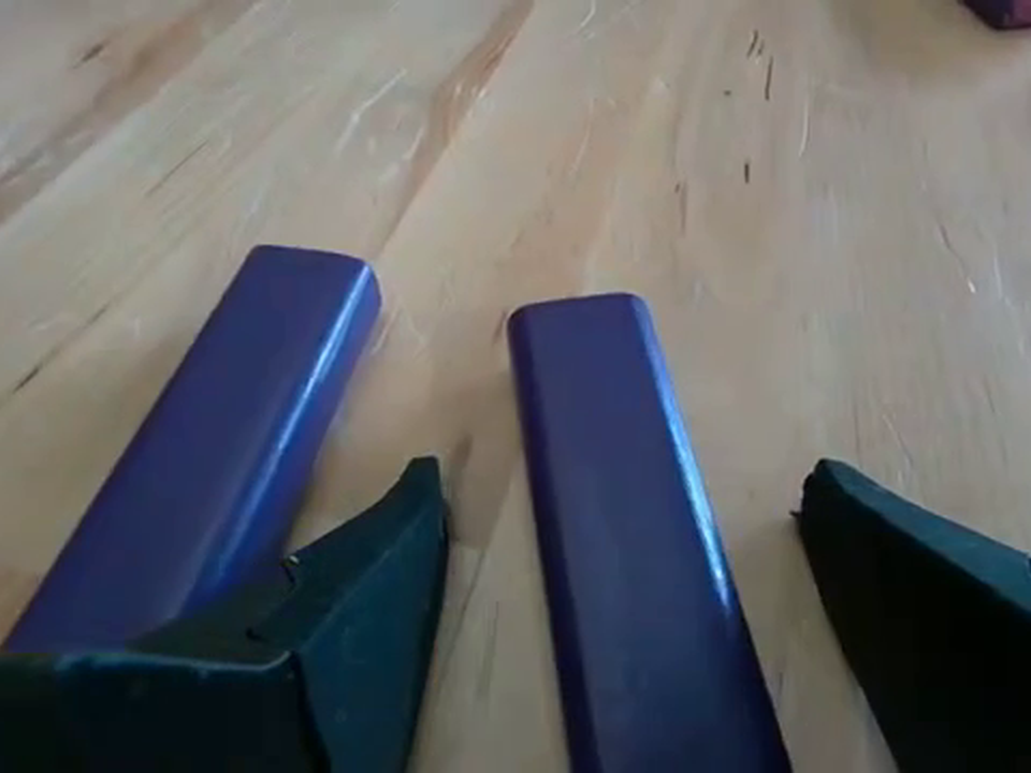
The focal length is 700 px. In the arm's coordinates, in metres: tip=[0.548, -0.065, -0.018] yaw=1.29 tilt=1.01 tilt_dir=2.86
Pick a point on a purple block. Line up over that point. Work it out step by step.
Purple block: pixel (623, 516)
Where the gripper would land: (641, 507)
Offset right in the picture ≈ -0.004 m
Offset up in the picture ≈ -0.008 m
Picture right, in the arm's axes = (cos(yaw), sin(yaw)) = (cos(1.29), sin(1.29)) = (0.277, 0.961)
Picture up, in the arm's axes = (-sin(yaw), cos(yaw)) = (-0.961, 0.277)
Move = offset right × picture right + offset up × picture up = -0.004 × (0.277, 0.961) + (-0.008) × (-0.961, 0.277) = (0.007, -0.006) m
Target = tip + move = (0.548, -0.065) + (0.007, -0.006) = (0.555, -0.071) m
Length of the move = √(0.007² + (-0.006)²) = 0.009 m
Lined up already (within 0.02 m)? 0.009 < 0.02, so yes
